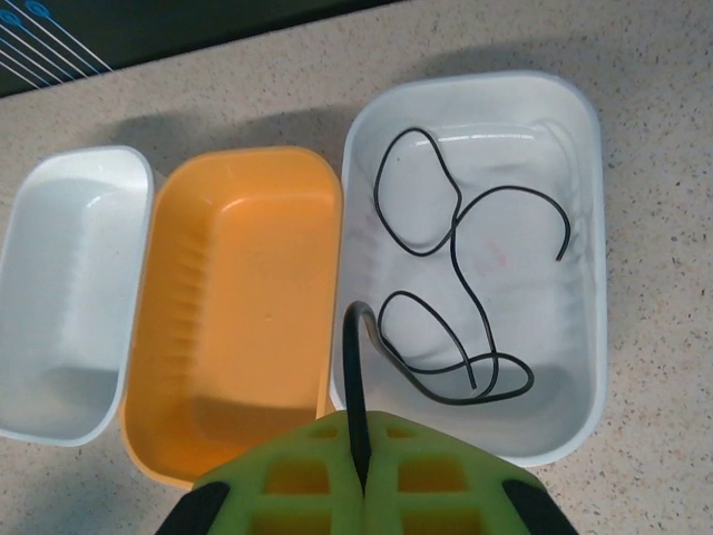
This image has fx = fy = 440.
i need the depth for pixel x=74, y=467 39.9 cm
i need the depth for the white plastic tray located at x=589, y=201 26.3 cm
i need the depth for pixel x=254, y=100 42.2 cm
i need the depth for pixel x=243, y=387 36.0 cm
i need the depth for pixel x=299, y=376 34.8 cm
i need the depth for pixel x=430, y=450 7.2 cm
